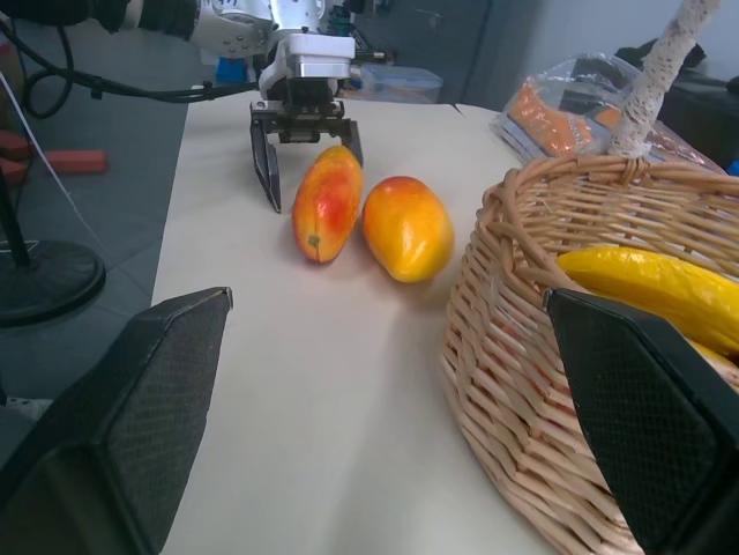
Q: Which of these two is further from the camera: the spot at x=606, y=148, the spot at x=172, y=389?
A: That's the spot at x=606, y=148.
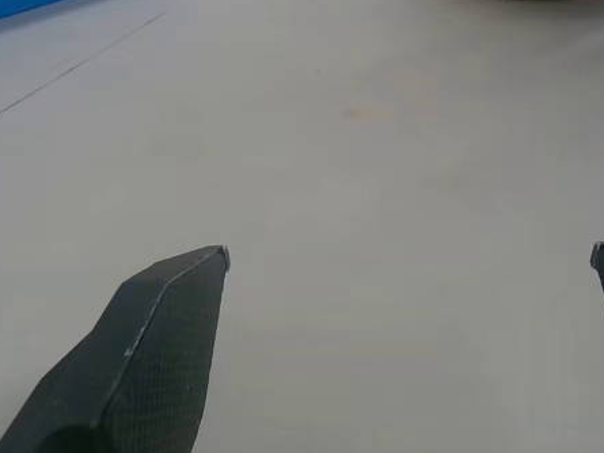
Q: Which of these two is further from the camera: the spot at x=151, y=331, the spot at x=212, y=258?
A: That's the spot at x=212, y=258.
